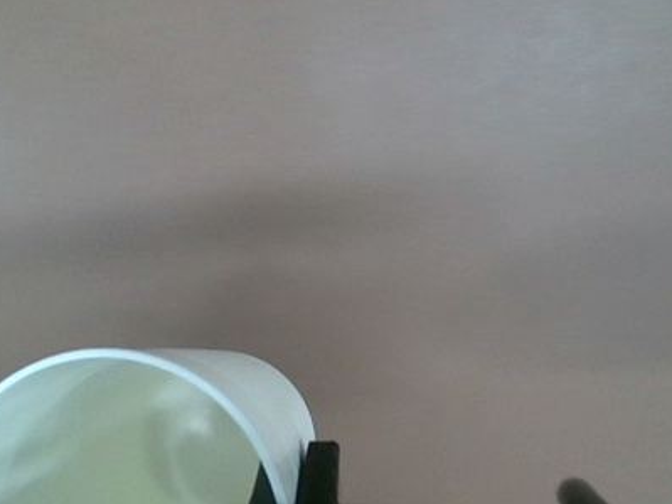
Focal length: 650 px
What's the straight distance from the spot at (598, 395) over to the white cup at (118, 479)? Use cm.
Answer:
Roughly 24.7 centimeters in a straight line.
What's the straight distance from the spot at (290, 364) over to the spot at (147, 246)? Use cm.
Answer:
Roughly 9.8 centimeters in a straight line.
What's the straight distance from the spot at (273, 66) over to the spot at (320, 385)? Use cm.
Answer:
Roughly 16.7 centimeters in a straight line.
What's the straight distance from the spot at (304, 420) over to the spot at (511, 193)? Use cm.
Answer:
Roughly 17.7 centimeters in a straight line.
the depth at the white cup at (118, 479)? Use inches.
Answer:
It's roughly 7.6 inches from the lens.
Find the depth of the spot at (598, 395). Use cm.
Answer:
Maybe 33.6 centimeters.
